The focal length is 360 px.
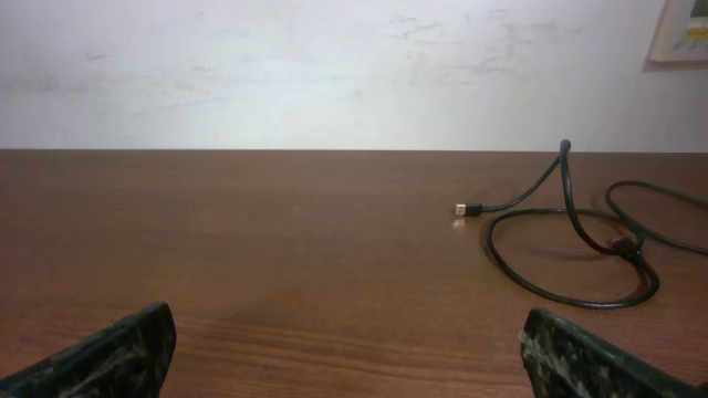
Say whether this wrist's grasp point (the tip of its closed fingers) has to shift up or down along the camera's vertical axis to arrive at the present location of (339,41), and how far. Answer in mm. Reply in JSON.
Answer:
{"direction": "up", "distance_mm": 273}

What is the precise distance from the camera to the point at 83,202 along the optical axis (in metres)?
0.516

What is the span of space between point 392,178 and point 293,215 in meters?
0.161

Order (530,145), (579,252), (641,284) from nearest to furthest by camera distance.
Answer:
1. (641,284)
2. (579,252)
3. (530,145)

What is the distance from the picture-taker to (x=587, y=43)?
50.4cm

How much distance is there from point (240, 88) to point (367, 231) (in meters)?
0.355

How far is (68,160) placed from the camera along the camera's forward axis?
65.8cm

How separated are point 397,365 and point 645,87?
0.551m

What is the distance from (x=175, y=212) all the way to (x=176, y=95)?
10.18 inches

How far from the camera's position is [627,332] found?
28.4 cm

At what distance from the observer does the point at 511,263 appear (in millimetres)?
362

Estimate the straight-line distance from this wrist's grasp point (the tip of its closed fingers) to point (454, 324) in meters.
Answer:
0.234

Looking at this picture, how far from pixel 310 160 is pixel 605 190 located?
432 mm

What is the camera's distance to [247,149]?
659 millimetres

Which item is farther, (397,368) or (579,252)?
(579,252)

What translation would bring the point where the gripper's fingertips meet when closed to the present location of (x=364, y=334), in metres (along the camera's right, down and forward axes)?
(0.011, 0.078, 0.201)

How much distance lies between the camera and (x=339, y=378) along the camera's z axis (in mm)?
263

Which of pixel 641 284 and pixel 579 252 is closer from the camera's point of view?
pixel 641 284

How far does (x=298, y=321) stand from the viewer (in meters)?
0.312

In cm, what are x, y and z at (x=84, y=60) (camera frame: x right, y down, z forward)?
(-46.3, -23.8, 61.8)

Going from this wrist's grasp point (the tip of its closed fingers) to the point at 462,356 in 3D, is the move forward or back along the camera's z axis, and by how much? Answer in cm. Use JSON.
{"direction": "forward", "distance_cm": 17.9}

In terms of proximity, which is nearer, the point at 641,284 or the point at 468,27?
the point at 641,284

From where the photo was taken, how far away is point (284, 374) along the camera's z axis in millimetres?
268

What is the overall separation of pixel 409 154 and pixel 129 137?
53.0 centimetres

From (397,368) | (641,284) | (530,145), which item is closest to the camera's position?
(397,368)

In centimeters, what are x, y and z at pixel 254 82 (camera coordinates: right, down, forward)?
(-16.0, -19.1, 59.7)

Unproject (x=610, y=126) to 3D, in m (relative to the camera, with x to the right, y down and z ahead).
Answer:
(0.405, -0.110, 0.556)
